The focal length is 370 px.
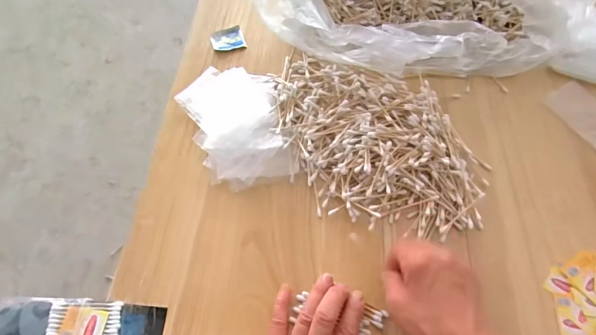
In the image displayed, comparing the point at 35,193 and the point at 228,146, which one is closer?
the point at 228,146

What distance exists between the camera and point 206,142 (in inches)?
18.83

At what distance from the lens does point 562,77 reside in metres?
0.520

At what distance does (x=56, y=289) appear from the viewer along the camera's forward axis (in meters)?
0.908

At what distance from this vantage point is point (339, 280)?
401mm

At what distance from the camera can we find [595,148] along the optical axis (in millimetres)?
462

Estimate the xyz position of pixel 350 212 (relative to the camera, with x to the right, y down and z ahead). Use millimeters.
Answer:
(60, 52, 423)

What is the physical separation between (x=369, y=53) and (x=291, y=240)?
249 millimetres

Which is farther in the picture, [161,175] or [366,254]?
[161,175]

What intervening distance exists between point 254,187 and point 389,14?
338 mm

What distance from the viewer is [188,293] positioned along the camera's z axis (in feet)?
1.311

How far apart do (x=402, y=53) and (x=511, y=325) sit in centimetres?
30.7

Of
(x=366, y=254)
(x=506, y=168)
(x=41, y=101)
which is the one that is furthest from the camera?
(x=41, y=101)

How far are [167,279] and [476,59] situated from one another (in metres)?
0.430

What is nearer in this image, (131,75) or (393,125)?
(393,125)

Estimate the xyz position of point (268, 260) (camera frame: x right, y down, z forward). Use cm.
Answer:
(-3.3, 10.5, 41.6)

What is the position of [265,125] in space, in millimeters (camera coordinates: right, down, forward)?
(-42, -55, 479)

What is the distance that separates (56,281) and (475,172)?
972mm

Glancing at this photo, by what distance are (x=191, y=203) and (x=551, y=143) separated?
1.504ft

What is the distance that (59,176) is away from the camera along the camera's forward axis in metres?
1.107

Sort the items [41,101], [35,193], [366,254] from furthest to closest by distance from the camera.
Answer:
1. [41,101]
2. [35,193]
3. [366,254]

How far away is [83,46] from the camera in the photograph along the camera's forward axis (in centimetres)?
128.6

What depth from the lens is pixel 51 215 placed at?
1.052 meters
